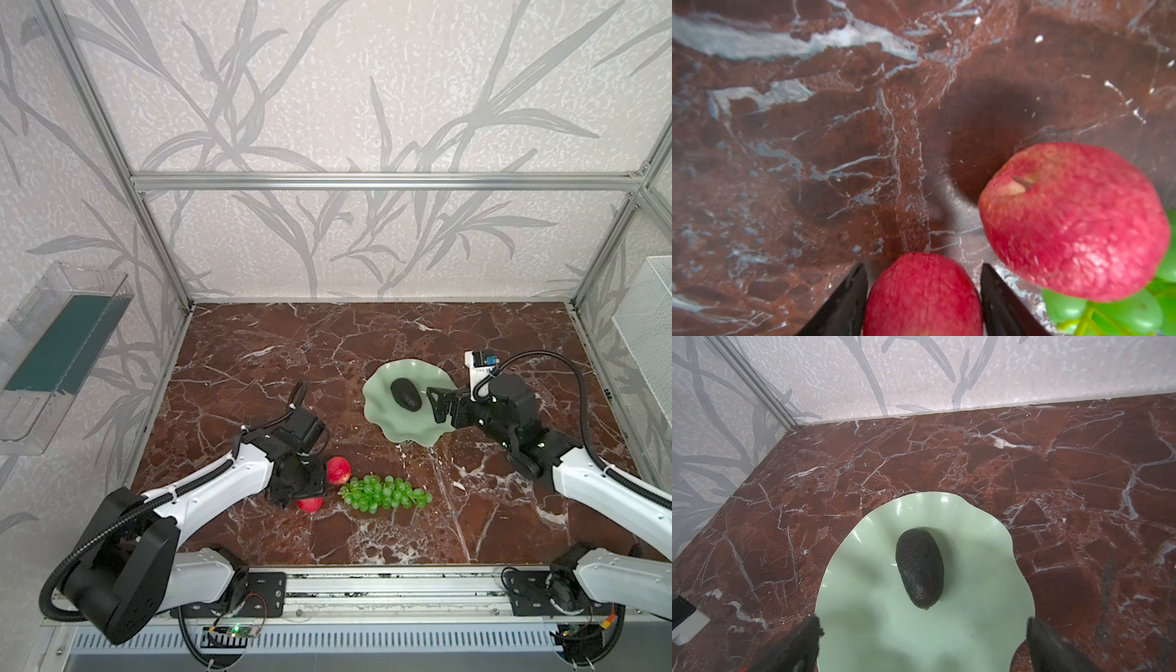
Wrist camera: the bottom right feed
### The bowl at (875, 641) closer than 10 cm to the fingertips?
no

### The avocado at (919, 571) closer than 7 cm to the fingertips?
no

